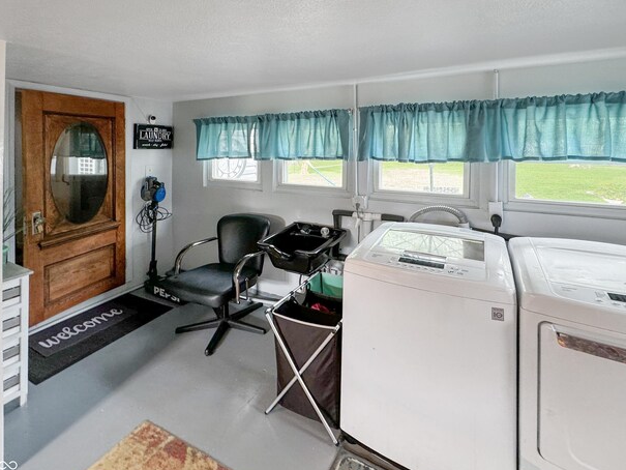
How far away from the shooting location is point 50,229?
2.88m

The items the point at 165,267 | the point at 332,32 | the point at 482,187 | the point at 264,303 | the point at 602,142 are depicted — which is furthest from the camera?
the point at 165,267

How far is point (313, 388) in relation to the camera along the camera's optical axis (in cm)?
190

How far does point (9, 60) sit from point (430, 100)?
8.69 feet

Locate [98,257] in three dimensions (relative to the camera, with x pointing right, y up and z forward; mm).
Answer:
(-2025, -210, 3335)

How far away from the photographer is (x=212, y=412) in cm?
202

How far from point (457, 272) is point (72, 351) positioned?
107 inches

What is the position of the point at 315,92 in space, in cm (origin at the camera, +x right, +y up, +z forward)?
(2, 120, 292)

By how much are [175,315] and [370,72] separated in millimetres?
2619

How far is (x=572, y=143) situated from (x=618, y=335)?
1.39 meters

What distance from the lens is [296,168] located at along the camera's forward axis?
126 inches

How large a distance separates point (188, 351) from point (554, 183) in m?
2.80

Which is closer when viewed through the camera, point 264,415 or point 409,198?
point 264,415

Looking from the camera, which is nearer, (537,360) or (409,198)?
(537,360)

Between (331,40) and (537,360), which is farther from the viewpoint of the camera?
(331,40)

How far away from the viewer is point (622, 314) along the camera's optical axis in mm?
1090

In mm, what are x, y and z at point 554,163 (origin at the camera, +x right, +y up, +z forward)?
(1557, 464, 2207)

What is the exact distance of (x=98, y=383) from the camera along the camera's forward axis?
224cm

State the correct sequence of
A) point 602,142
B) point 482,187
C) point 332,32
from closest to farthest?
point 332,32 → point 602,142 → point 482,187

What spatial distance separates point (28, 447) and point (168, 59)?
2162 millimetres

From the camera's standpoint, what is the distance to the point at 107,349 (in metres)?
2.63

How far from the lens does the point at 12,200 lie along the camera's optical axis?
2669 mm

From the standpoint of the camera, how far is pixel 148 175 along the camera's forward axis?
12.0 ft
